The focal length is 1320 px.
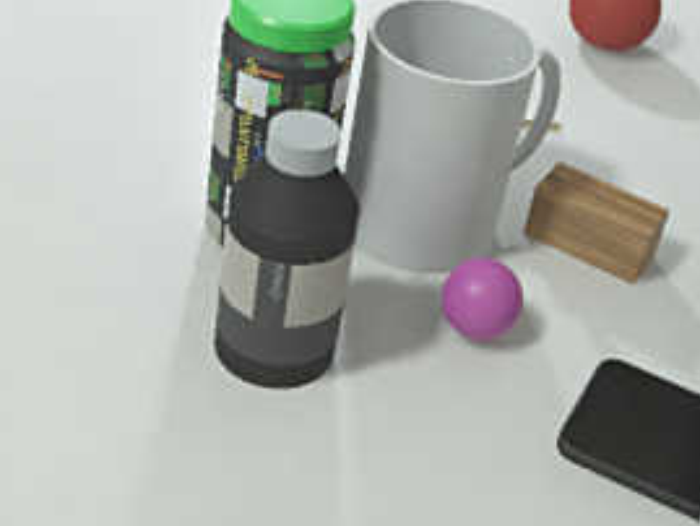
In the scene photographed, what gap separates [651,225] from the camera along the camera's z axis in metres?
0.68

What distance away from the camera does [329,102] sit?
0.61 meters

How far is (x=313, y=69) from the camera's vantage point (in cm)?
59.3

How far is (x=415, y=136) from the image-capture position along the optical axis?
62.9cm

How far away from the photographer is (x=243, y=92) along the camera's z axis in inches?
23.79

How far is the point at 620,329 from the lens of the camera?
2.181 feet

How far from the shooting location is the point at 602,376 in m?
0.62

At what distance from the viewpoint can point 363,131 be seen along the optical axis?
0.65m
